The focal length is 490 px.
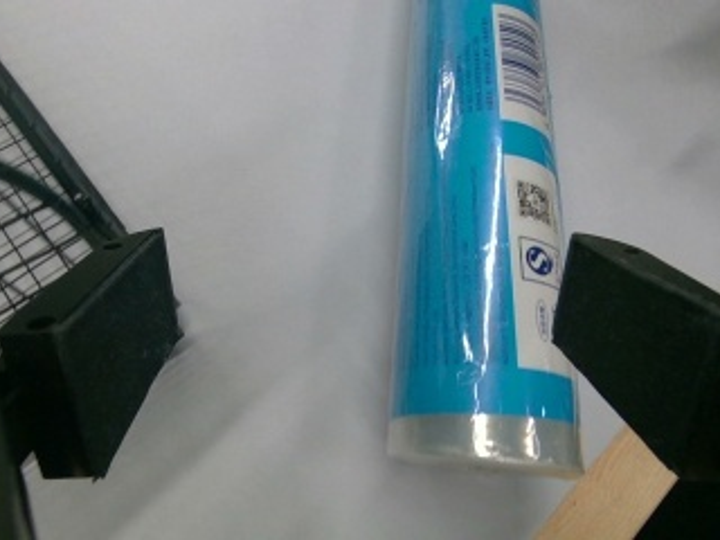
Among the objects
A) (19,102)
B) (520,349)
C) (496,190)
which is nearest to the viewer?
(520,349)

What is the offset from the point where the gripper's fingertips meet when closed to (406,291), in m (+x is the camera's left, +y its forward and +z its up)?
(-0.012, 0.059, -0.005)

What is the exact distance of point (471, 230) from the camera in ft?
0.529

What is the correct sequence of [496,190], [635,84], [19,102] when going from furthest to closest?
[635,84], [19,102], [496,190]

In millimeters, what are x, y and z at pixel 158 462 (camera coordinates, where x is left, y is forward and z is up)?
(75, 178, -72)

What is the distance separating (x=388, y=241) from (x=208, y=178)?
0.089m

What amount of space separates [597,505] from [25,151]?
0.935 ft

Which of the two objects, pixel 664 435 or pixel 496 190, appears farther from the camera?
pixel 496 190

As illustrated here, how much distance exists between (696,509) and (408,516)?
0.107 m

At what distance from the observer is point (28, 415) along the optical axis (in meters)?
0.066

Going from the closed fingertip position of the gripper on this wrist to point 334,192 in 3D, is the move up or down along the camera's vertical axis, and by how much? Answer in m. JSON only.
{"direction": "up", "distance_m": 0.038}

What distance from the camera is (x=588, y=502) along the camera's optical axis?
0.185 m

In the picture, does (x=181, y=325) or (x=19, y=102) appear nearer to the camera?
(x=181, y=325)

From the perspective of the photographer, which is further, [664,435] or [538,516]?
[538,516]

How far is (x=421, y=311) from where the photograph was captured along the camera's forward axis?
0.525 ft

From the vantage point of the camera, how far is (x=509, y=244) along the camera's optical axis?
0.516 feet

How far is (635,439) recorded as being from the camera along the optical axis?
0.195 metres

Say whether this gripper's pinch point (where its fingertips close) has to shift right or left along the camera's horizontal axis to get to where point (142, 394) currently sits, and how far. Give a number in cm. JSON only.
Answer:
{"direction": "left", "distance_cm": 4.2}

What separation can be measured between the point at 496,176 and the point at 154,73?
0.186 metres

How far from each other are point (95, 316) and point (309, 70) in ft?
0.706

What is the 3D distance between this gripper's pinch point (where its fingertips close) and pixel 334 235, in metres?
0.109

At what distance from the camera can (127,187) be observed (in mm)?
220

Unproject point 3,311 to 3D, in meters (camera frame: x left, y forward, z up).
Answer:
(0.144, 0.188, -0.017)

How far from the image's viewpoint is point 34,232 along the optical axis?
20.3 cm

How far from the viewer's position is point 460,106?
0.601 ft

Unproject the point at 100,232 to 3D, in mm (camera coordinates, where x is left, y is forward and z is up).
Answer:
(113, 206, 16)

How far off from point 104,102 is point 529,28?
0.201 metres
